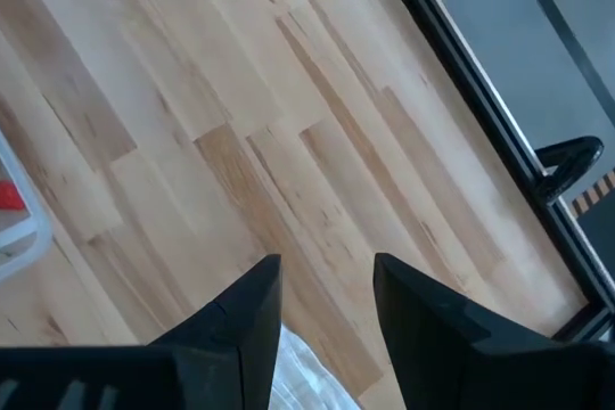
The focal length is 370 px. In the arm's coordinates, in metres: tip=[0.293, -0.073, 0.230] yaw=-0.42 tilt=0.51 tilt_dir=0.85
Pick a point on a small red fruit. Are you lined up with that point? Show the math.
Small red fruit: at (2, 198)
Going straight down, the gripper lands at: (264, 259)
Gap right in the image ≈ -0.213 m
Gap up in the image ≈ 0.048 m
Image right, in the arm's axes = (cos(yaw), sin(yaw)) = (cos(-0.42), sin(-0.42)) = (0.913, -0.408)
Image up, in the arm's axes = (-sin(yaw), cos(yaw)) = (0.408, 0.913)
Move = gap right * image right + gap up * image up = -0.213 * (0.913, -0.408) + 0.048 * (0.408, 0.913) = (-0.175, 0.131) m
Target = tip + move = (0.293, -0.073) + (-0.175, 0.131) = (0.118, 0.058) m
Distance to move = sqrt((-0.175)^2 + 0.131^2) = 0.219 m
Lined up (within 0.02 m)? 0.219 >= 0.02, so no
